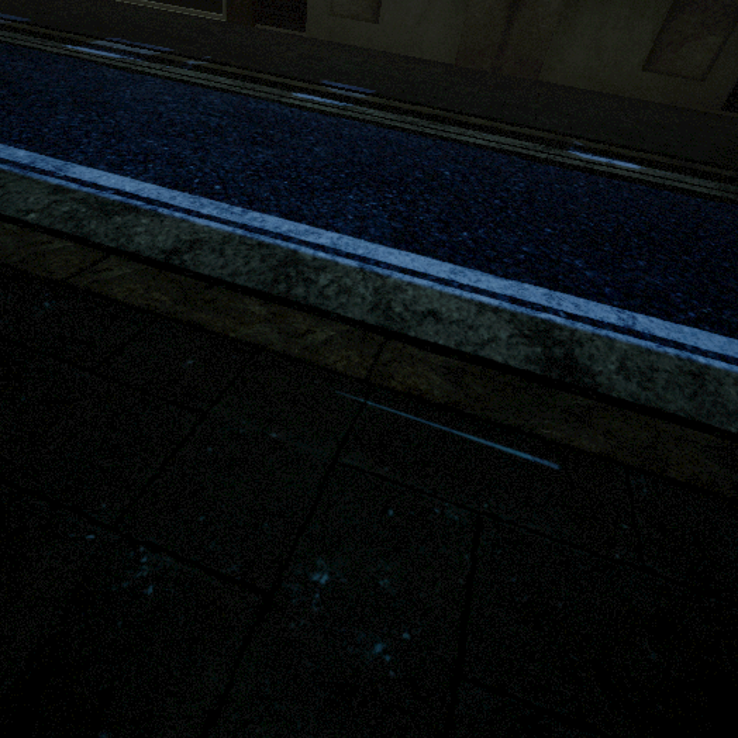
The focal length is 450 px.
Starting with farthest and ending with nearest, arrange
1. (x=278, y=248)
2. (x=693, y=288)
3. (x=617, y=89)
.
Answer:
1. (x=617, y=89)
2. (x=693, y=288)
3. (x=278, y=248)

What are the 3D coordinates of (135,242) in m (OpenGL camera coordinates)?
(-1.11, 0.60, -2.11)

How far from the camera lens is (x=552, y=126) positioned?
18.2ft

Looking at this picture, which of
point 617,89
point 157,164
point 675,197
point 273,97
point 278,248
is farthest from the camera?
point 617,89

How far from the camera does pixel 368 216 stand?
273cm

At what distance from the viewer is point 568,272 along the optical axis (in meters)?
2.54

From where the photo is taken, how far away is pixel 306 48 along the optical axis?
8.05m

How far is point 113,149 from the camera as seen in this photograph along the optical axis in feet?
9.74

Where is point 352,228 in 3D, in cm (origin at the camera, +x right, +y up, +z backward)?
(-10, 78, -256)

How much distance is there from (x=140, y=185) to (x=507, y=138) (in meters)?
3.83

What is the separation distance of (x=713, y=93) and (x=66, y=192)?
34.0ft

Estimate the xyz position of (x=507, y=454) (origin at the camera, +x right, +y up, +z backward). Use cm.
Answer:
(42, -26, -141)

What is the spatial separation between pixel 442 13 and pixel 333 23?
215 cm

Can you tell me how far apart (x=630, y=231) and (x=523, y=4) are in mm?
7500

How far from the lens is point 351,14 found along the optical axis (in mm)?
9134

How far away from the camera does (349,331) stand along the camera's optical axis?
1743 mm

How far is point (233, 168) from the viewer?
3031 mm

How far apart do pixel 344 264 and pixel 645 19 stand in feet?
30.2

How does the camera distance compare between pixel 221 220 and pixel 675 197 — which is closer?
pixel 221 220

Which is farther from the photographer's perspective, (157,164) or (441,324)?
(157,164)

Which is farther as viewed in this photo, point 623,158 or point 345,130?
point 623,158

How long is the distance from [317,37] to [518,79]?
413 centimetres

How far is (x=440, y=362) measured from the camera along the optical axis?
66.7 inches
